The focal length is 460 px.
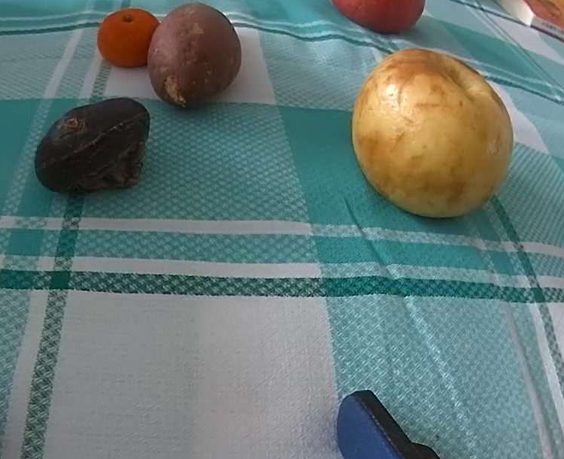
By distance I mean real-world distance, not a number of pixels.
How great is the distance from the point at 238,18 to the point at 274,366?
0.218 m

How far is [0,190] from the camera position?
0.141 metres

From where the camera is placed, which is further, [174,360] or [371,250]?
[371,250]

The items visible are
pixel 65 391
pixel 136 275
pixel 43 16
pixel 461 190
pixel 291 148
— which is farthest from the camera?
pixel 43 16

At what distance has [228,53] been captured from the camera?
182 mm

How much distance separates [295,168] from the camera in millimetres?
177

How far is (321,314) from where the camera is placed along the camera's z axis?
0.135 meters

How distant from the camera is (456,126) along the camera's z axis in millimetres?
142

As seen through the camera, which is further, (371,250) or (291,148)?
(291,148)

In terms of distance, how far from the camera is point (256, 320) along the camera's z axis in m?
0.130

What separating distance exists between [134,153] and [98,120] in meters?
0.017

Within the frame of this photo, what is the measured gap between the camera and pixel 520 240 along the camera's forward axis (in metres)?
0.182

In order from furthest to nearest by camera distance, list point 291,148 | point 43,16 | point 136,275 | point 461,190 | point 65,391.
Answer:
point 43,16 > point 291,148 > point 461,190 > point 136,275 > point 65,391

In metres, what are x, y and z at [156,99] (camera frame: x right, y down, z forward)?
(-0.052, -0.057, 0.192)

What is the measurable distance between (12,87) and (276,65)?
0.131 meters

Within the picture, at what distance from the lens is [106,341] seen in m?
0.115

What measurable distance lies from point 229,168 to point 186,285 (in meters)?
0.054

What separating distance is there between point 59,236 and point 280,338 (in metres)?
0.075

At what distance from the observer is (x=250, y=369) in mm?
119

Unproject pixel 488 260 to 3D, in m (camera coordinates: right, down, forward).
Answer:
(0.081, 0.010, 0.168)

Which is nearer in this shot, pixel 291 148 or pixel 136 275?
pixel 136 275

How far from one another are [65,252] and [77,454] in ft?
0.208

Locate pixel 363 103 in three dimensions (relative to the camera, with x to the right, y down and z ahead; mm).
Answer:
(31, -45, 162)
